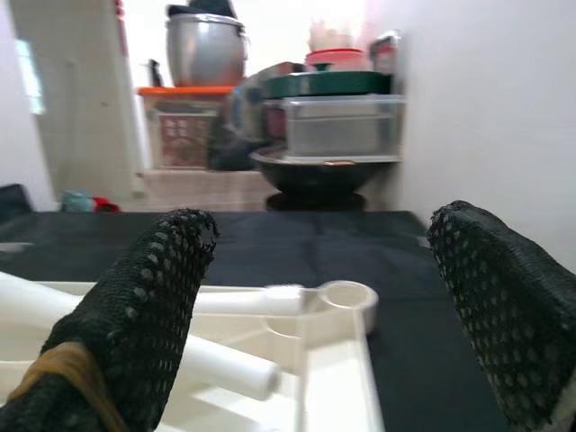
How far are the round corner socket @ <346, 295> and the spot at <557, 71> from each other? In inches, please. 11.2
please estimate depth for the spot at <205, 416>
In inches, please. 10.5
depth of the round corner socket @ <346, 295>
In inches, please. 14.6
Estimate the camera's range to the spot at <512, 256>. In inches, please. 2.7
